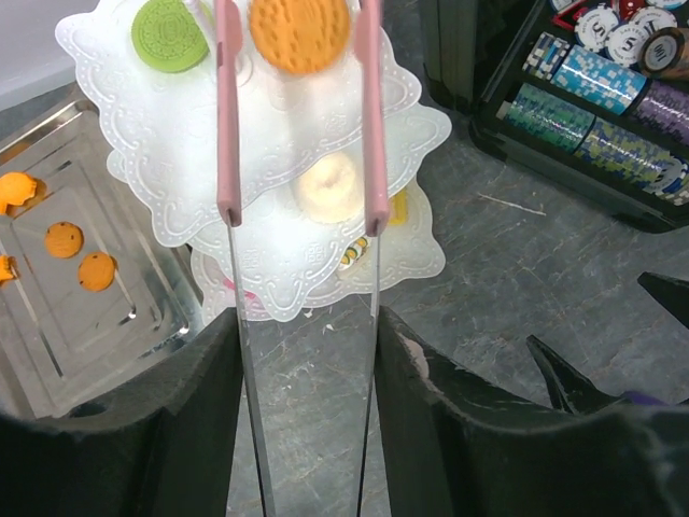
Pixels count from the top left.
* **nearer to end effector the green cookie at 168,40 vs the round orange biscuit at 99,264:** The green cookie
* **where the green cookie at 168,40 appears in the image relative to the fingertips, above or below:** Above
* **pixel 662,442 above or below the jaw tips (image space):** Below
